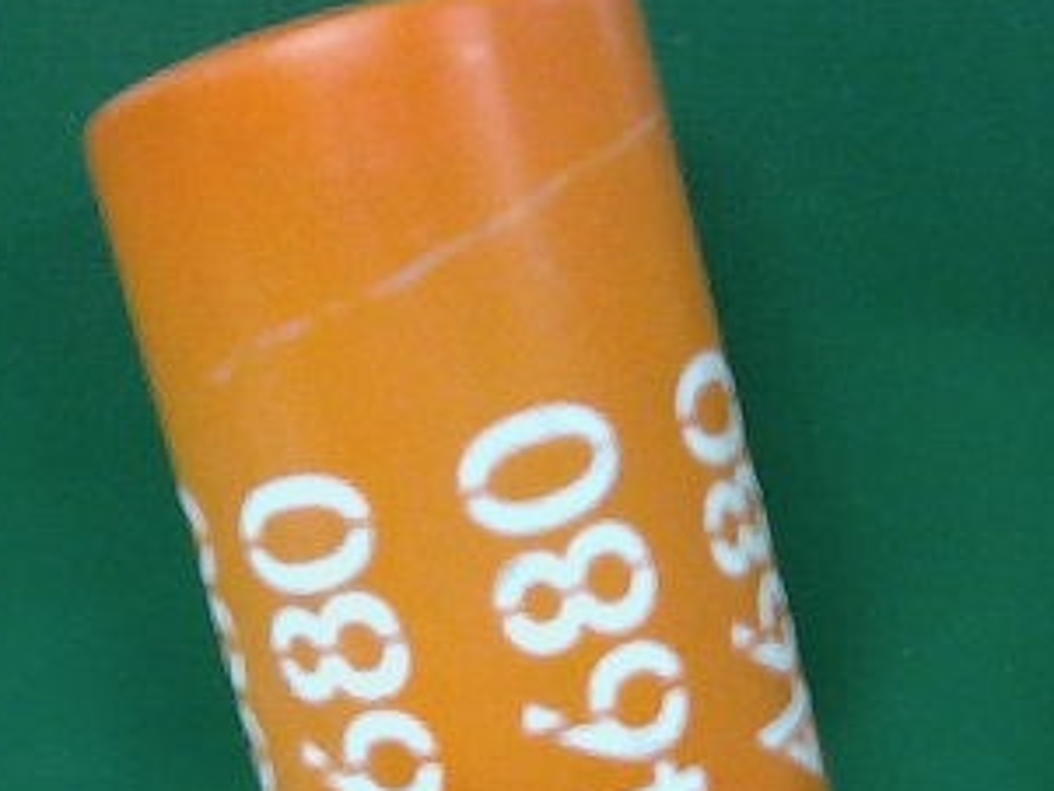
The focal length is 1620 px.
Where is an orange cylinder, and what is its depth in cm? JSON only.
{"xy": [467, 526], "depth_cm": 11.9}
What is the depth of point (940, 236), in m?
0.150
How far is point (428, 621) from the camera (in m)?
0.120
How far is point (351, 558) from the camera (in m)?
0.121
